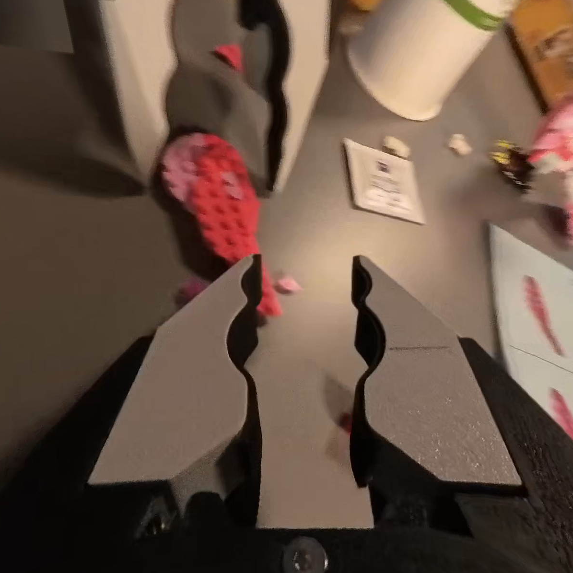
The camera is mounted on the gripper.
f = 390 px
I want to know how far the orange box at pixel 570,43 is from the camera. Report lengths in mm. 406 mm
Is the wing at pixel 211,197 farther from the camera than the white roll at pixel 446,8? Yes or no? no
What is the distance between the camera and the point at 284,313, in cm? 18.0 cm
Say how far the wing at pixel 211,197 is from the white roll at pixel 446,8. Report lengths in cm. 19.2 cm
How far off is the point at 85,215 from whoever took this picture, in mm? 160 mm
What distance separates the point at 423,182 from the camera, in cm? 26.9 cm
